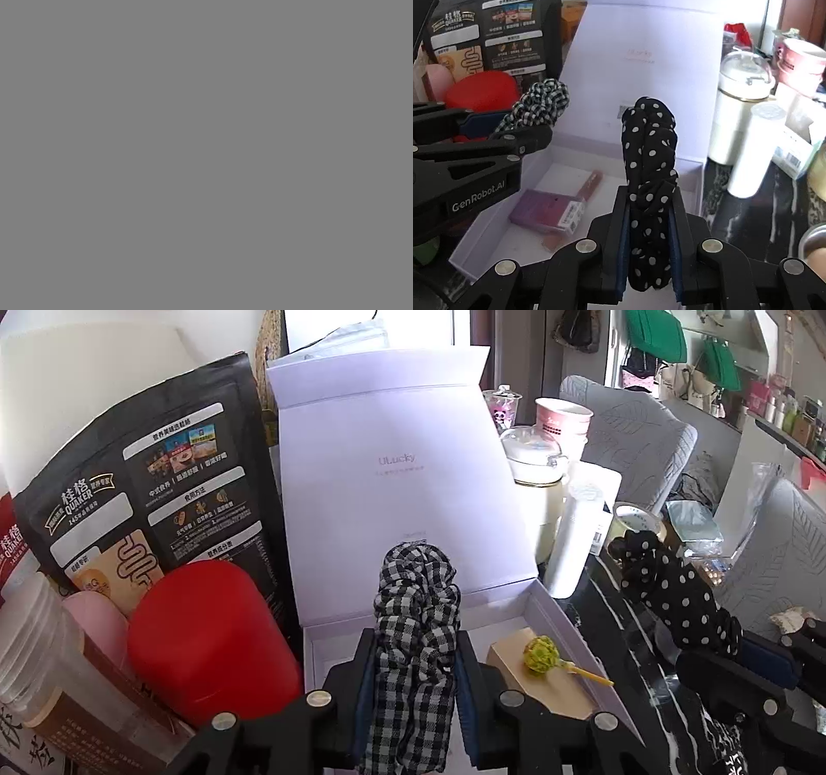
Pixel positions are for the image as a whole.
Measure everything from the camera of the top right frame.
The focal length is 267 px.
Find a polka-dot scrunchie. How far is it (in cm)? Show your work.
Pixel: (650, 175)
Endpoints: (626, 194), (672, 192)
Span in pixels = sqrt((672 - 626)^2 + (194 - 192)^2) = 46 px
Real span ≈ 1.9 cm
Depth = focal length * real span / span in pixels = 267 * 1.9 / 46 = 11.0 cm
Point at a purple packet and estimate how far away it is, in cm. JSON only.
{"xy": [548, 211], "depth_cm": 27.8}
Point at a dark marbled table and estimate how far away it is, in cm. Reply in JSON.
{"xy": [776, 217], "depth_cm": 31.6}
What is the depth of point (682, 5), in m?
0.371
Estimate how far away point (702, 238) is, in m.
0.081
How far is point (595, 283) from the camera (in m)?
0.063
